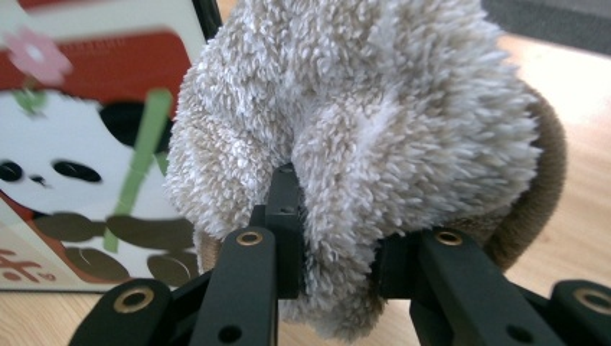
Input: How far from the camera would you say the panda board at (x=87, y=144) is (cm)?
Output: Its depth is about 13.7 centimeters.
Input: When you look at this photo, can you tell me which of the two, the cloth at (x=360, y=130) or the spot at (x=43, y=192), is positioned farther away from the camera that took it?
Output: Farther: the spot at (x=43, y=192)
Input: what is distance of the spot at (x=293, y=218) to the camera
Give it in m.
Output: Its depth is about 0.074 meters.
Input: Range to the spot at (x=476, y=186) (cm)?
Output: It's about 6.7 centimeters away.
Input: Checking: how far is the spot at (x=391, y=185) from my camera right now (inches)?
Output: Roughly 2.7 inches from the viewpoint.
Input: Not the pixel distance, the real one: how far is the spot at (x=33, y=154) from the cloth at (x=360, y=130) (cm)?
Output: Best guess: 15.1 centimeters.
